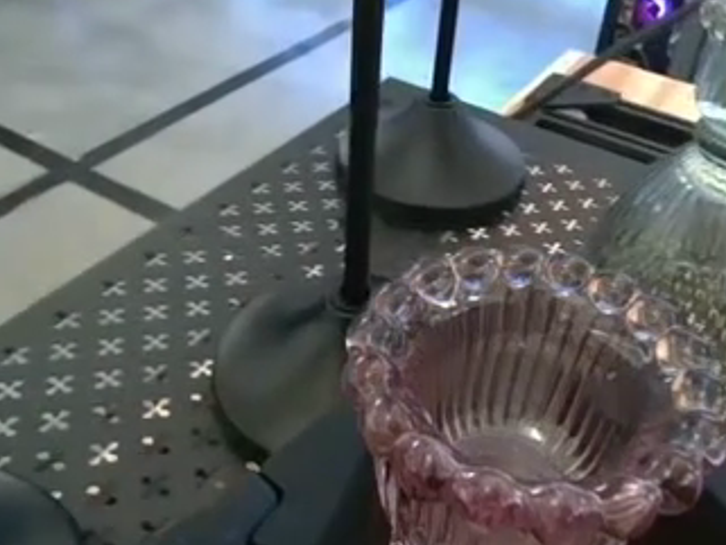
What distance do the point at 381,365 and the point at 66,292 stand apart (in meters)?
0.162

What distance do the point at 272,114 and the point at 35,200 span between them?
740mm

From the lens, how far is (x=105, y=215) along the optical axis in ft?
6.211

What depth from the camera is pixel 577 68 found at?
676 mm

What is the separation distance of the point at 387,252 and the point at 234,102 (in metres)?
2.239

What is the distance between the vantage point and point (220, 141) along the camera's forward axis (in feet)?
7.175

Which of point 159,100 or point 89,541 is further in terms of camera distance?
point 159,100

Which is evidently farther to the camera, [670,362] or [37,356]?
[37,356]

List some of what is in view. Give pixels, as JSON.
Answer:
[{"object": "pink ribbed glass holder", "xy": [528, 439]}]

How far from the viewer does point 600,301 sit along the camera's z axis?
0.082 m

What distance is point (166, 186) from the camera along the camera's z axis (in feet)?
6.563

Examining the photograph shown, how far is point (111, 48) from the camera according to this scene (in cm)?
262.6

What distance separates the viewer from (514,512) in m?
0.066

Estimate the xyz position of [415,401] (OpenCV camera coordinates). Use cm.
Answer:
(0.6, 1.5, 8.3)

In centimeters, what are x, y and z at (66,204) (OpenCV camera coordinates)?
(-74.0, -16.9, 192.0)

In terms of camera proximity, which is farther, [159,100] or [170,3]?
[170,3]

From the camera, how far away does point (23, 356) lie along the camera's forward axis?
19.9 centimetres
